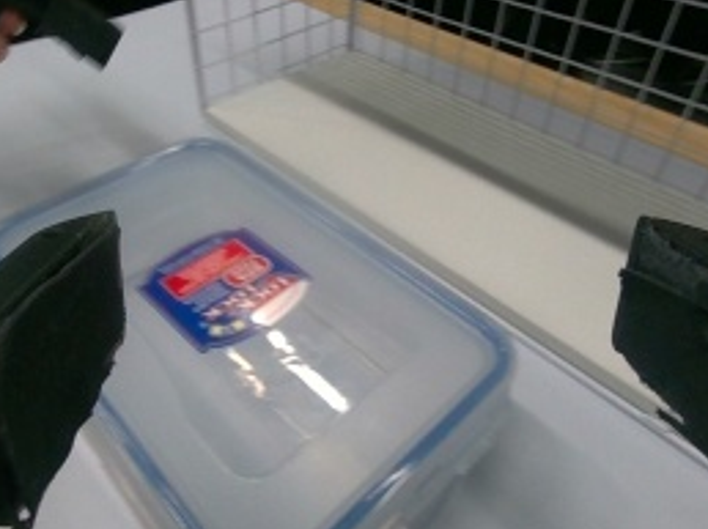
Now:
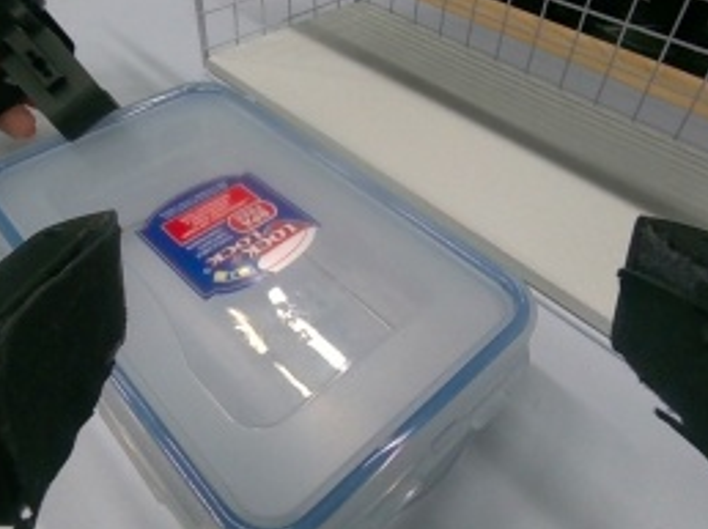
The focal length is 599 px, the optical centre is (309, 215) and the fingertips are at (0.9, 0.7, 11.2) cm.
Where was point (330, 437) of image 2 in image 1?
[324, 483]
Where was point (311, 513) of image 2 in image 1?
out of view
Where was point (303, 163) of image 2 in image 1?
[295, 216]
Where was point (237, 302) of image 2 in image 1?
[233, 354]
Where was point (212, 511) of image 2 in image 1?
out of view
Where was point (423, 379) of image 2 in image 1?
[413, 423]
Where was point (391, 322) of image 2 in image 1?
[384, 367]
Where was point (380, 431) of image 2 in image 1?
[372, 474]
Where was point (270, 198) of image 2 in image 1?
[264, 253]
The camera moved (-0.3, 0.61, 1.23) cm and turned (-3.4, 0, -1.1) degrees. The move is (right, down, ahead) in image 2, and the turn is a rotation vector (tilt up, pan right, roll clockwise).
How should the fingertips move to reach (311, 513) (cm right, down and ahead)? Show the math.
In image 1: out of view, so can't triangulate
Depth by eye ≈ 14.0 cm
Right of the camera = (x - centre x) * depth / focal length = (311 - 309) * 14.0 / 599 = 0.0 cm
Down from the camera = (y - centre y) * depth / focal length = (513 - 215) * 14.0 / 599 = 7.0 cm
Offset = (right, down, depth) - fingertips = (0.0, 7.0, 14.0) - (0.9, 0.7, 11.2) = (-0.9, 6.3, 2.8) cm
Would closing now pinch that exact spot? no
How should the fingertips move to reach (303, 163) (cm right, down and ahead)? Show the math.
In image 1: (295, 216)
Lens distortion: small
With the camera's turn undone = (295, 216) rotated by (3.4, 0, 1.1) degrees = (295, 180)
Disparity in y = 180 - 163 = 17 px
Pixels from centre = 180 - 215 = -35 px
Depth = (focal length * move down - pixels from centre * move ahead) / disparity = (599 * 0.61 - (-35) * 1.23) / 17 = (365.39 - (-43.05)) / 17 = 408.44 / 17 = 24.0 cm
Right of the camera = (x - centre x) * depth / focal length = (303 - 309) * 24.0 / 599 = -0.2 cm
Down from the camera = (y - centre y) * depth / focal length = (163 - 215) * 24.0 / 599 = -2.1 cm
Offset = (right, down, depth) - fingertips = (-0.2, -2.1, 24.0) - (0.9, 0.7, 11.2) = (-1.1, -2.8, 12.8) cm
Would closing now pinch that exact spot? no
